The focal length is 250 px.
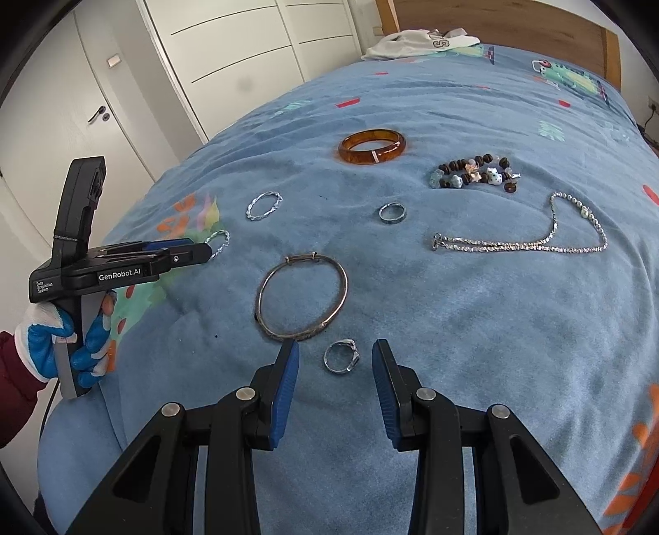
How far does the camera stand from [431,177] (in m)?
0.197

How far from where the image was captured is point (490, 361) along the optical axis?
105 mm

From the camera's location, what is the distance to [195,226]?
26.9 centimetres

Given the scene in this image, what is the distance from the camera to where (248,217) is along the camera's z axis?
238mm

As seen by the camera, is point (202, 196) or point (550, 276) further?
point (202, 196)

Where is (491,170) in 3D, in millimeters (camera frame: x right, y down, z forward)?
(138, -97, 178)

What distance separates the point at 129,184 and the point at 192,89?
30.46 inches

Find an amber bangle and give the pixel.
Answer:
(371, 157)

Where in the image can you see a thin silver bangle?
(344, 287)

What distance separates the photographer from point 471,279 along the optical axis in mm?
134

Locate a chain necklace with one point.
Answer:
[520,247]

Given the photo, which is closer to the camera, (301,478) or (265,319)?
(301,478)

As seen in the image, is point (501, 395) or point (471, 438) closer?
point (471, 438)

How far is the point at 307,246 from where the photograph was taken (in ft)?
0.640

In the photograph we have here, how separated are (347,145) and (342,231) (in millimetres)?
139

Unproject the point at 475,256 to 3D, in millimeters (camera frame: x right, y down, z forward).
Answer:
(87, -15, 141)

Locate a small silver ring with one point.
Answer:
[355, 359]

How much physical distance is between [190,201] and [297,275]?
261 millimetres

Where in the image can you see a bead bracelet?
[472,170]

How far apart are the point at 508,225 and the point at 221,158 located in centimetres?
41.4

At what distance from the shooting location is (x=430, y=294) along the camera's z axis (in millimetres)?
138

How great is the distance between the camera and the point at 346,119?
31.0 centimetres

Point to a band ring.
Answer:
(391, 219)
